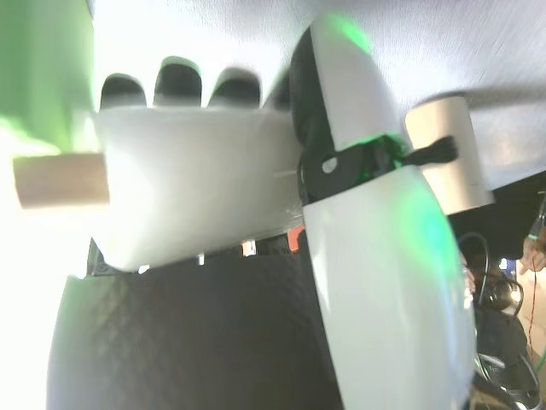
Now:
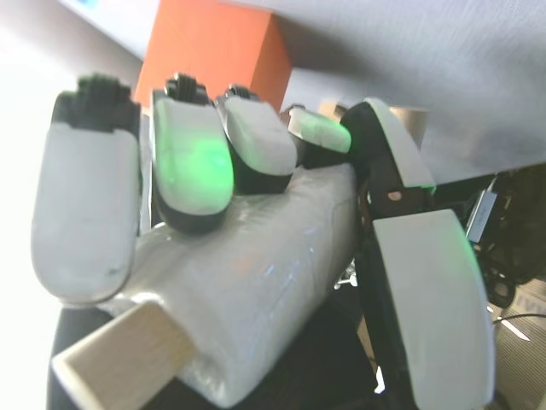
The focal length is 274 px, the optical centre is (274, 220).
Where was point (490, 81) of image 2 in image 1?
[532, 98]
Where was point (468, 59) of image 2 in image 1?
[500, 89]
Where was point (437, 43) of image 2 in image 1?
[459, 88]
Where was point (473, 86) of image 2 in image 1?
[512, 108]
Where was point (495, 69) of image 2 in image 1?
[536, 87]
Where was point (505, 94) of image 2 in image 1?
out of view
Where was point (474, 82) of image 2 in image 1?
[513, 104]
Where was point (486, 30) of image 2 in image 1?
[516, 59]
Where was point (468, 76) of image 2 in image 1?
[504, 102]
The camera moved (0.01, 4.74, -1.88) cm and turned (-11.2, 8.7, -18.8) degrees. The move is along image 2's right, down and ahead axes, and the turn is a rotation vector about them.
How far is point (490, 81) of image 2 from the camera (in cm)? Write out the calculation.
Same point in image 1: (532, 98)
Lens distortion: too large to triangulate
Estimated depth ≈ 19.6 cm
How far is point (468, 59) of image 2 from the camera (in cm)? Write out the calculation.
Same point in image 1: (500, 89)
Lens distortion: too large to triangulate
Estimated depth ≈ 18.0 cm
